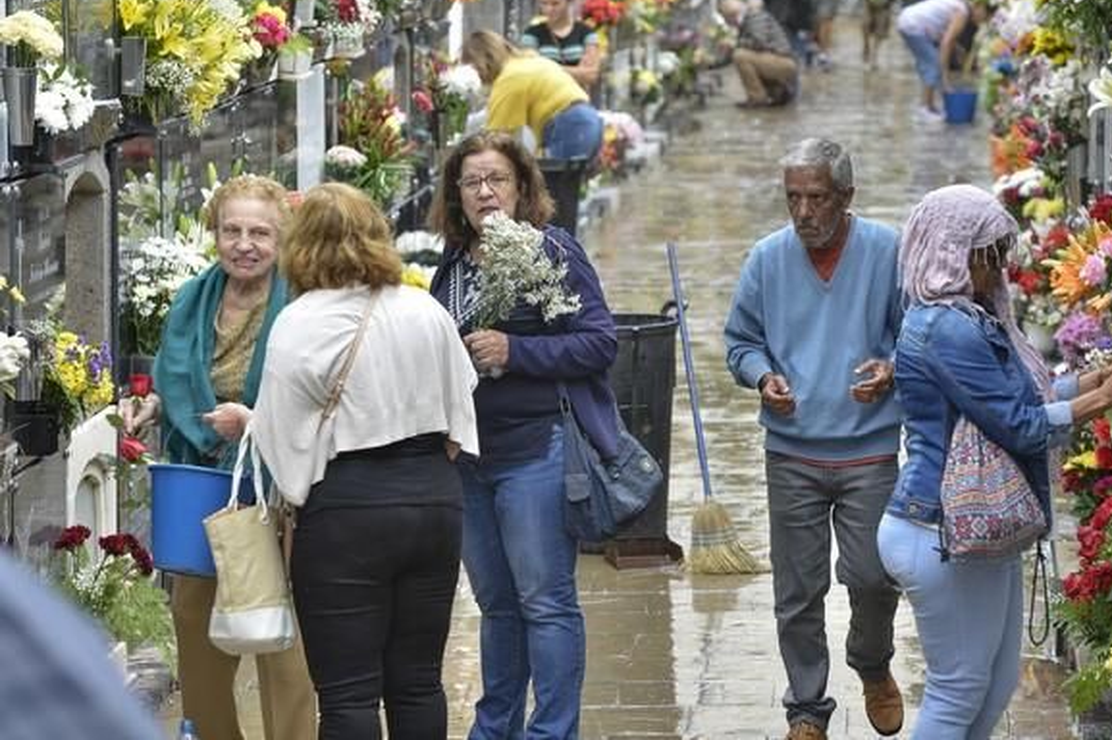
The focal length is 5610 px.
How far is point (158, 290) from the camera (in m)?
18.172
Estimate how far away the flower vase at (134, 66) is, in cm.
1709.4
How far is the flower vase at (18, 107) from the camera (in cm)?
1482.0
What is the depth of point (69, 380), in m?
15.609
